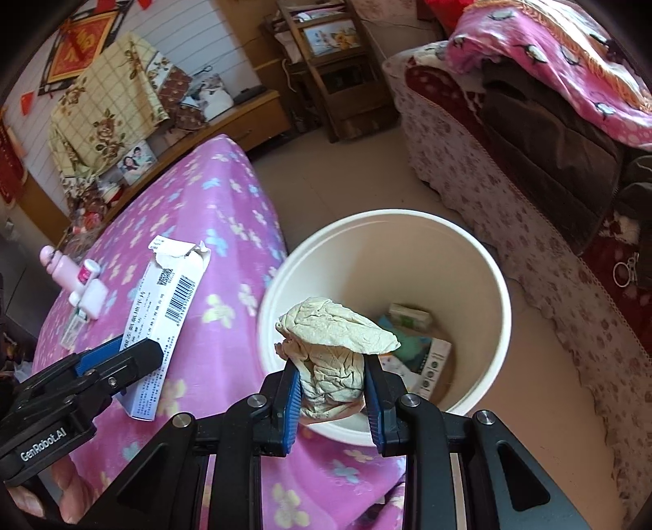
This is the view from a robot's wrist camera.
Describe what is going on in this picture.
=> A black gripper with blue tips holds a crumpled beige wad of paper over a cream bin in a bedroom, next to a surface covered with a purple floral cloth.
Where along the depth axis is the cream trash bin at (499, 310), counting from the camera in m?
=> I'd say 0.194 m.
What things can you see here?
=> I can see a gripper, a crumpled wad of paper, a cream bin with packaging in it, a white and blue box, pink bottles, a purple floral cloth, a bed with pink bedding, and wooden furniture.
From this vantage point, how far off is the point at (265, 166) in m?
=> Close to 1.323 m.
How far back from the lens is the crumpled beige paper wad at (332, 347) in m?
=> 0.100 m, roughly.
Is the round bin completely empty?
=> No, there are a few small boxes or packets inside it.
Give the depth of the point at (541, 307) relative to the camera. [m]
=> Roughly 0.449 m from the viewpoint.
